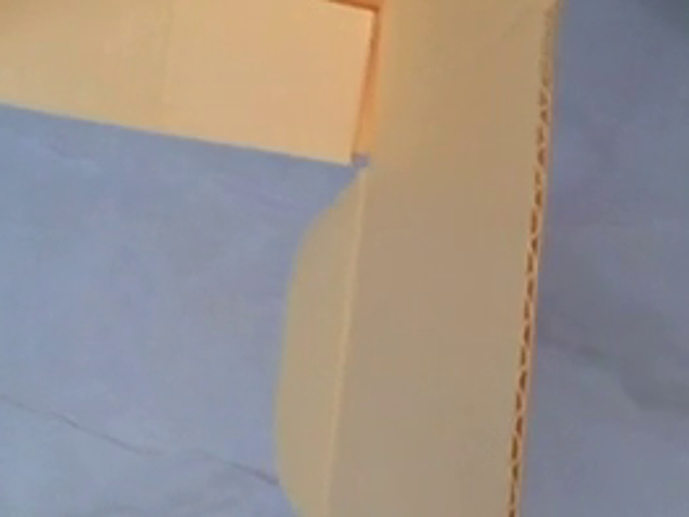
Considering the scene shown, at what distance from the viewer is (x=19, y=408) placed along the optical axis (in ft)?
1.09

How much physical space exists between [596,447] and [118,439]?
0.15 metres

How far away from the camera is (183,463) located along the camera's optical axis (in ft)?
1.06

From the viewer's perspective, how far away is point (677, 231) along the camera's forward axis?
0.33m

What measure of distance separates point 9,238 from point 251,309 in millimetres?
81

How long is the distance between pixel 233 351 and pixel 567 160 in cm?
12.6

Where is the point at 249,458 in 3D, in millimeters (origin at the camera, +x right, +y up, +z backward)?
(-29, -62, -322)

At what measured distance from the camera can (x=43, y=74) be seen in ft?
0.80

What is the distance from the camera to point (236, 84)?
9.66 inches

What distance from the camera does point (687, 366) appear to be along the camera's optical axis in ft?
1.05

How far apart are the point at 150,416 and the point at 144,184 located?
3.00 inches

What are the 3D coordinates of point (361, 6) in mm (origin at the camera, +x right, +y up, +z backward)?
(5, 58, -244)

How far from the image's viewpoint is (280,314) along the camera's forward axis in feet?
1.09

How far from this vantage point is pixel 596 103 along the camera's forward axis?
34.5 cm

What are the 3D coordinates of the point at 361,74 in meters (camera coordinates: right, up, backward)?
(0.005, 0.043, -0.245)

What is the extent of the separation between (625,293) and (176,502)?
6.16 inches

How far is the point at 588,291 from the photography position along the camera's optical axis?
0.33 metres
